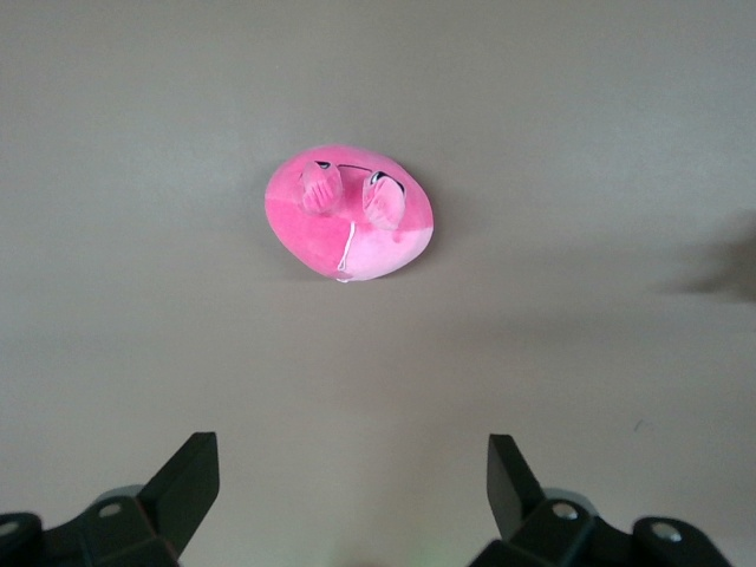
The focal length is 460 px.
Operator: Relative to my gripper, is the pink toy on the left or the right?
Robot: left
Operator: What forward distance along the tool axis separates the fingertips from the pink toy? (in meters)
Robot: 0.293 meters
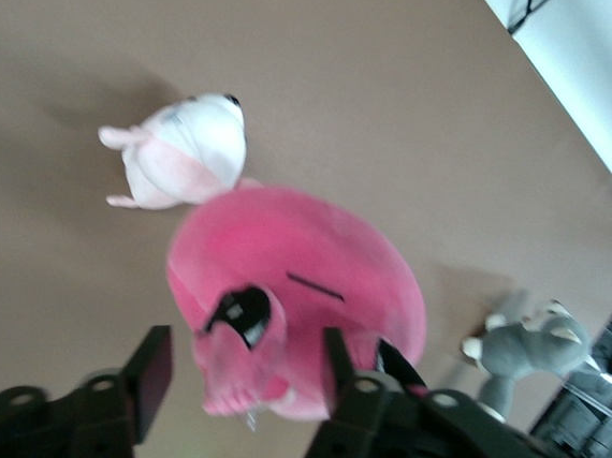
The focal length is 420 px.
Operator: Relative to my gripper, is the pink toy located at (272, 265) on the left or the right?
Robot: right
Operator: What forward distance along the tool axis separates the fingertips from the pink toy located at (272, 265)? (in meters)
Robot: 0.030 meters
